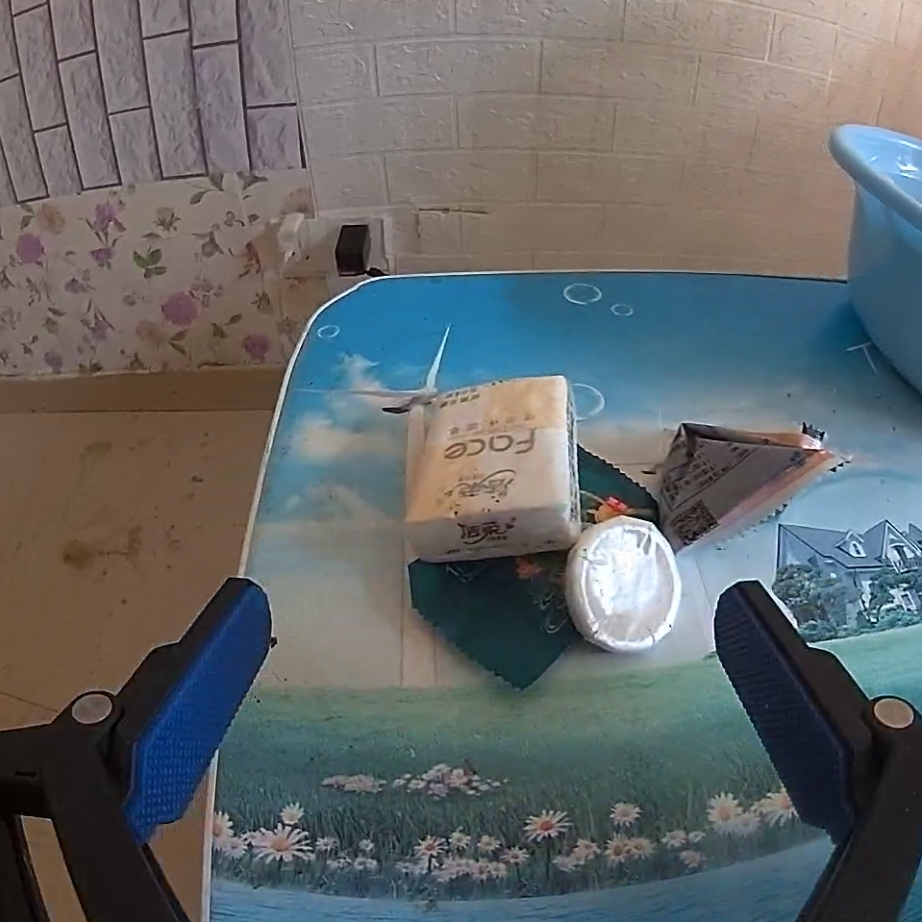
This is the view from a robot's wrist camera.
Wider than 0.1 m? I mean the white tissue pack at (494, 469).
No
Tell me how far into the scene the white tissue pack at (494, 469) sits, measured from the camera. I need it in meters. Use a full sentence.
The estimated depth of the white tissue pack at (494, 469) from the camera is 0.17 m.
